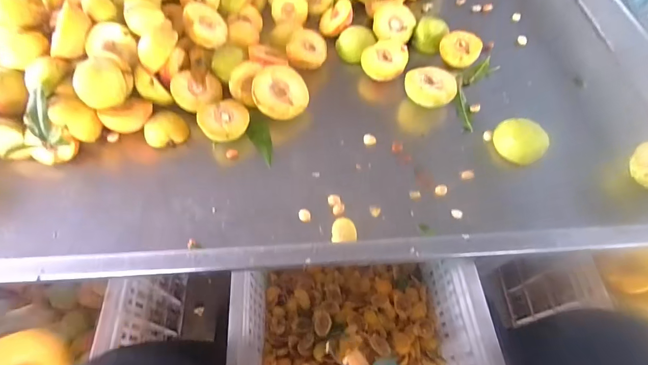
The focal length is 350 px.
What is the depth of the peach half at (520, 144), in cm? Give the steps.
Endpoints: (492, 141), (550, 141)
Actual span ≈ 7.6 cm
Span in pixels = 550 − 492 = 58 px
Distance = focal length × actual span / span in pixels = 350 × 7.6 / 58 = 45.9 cm
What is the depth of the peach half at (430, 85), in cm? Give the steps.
Endpoints: (404, 87), (457, 87)
Actual span ≈ 7.6 cm
Span in pixels = 457 − 404 = 53 px
Distance = focal length × actual span / span in pixels = 350 × 7.6 / 53 = 50.2 cm
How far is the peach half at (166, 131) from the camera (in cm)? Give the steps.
Endpoints: (143, 129), (190, 129)
Actual span ≈ 6.4 cm
Span in pixels = 190 − 143 = 47 px
Distance = focal length × actual span / span in pixels = 350 × 6.4 / 47 = 47.7 cm
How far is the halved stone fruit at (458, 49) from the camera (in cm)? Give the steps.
Endpoints: (438, 48), (482, 48)
Actual span ≈ 6.8 cm
Span in pixels = 482 − 438 = 44 px
Distance = focal length × actual span / span in pixels = 350 × 6.8 / 44 = 54.1 cm
